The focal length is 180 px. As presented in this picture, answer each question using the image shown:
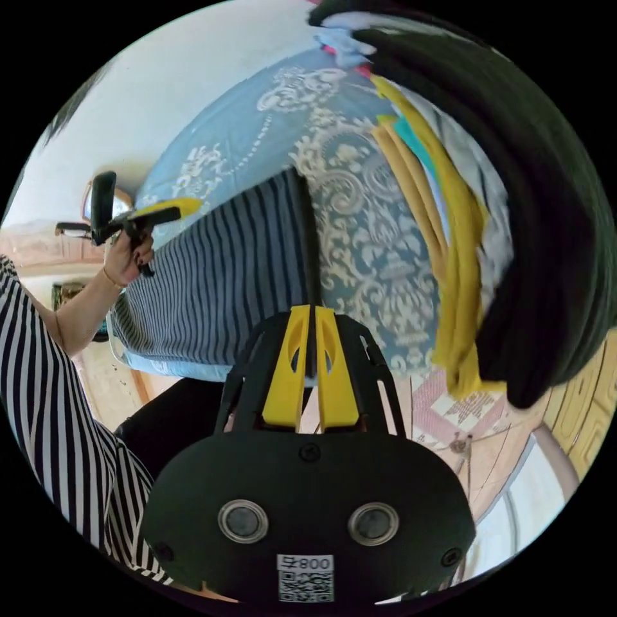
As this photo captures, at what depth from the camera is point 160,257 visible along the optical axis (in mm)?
355

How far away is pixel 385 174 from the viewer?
0.182 metres

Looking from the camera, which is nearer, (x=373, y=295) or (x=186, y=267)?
(x=373, y=295)

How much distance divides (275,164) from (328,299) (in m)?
0.243

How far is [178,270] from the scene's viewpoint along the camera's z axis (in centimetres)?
32.6

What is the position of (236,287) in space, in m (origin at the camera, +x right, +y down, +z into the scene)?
(-0.115, -0.038, 0.263)

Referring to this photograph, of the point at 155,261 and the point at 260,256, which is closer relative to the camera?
the point at 260,256

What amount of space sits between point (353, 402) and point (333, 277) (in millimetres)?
180

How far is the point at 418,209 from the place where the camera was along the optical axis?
16.7 cm

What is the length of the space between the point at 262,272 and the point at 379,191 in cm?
19.2

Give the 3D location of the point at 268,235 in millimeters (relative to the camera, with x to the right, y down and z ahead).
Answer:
(-60, -108, 236)

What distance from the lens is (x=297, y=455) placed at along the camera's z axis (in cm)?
4.3

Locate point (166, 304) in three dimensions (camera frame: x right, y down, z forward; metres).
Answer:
(-0.356, -0.020, 0.362)

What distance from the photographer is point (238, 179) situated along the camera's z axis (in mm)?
264

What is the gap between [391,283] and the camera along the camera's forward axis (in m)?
0.201

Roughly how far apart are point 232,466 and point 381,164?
0.306 meters

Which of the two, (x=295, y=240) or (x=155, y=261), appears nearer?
(x=295, y=240)

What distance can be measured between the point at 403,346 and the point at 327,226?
0.180 metres

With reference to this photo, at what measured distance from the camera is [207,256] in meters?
0.285

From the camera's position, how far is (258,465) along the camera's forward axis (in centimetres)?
3.9

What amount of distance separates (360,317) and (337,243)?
0.323ft
